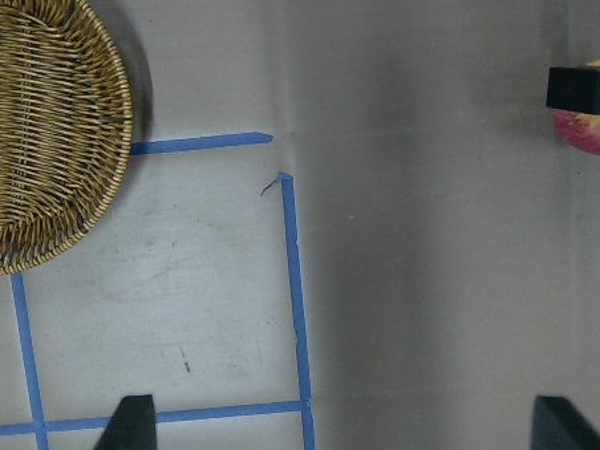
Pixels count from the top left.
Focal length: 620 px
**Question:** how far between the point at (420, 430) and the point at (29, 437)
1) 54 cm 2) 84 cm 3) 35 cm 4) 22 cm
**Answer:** 3)

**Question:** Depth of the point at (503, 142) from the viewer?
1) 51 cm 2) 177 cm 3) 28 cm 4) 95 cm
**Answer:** 1)

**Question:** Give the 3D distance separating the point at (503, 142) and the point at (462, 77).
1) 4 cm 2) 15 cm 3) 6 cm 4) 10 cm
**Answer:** 3)

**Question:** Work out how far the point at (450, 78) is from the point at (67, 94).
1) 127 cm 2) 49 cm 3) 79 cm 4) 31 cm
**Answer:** 4)

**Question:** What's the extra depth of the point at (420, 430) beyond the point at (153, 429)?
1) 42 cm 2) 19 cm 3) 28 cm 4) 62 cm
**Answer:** 1)

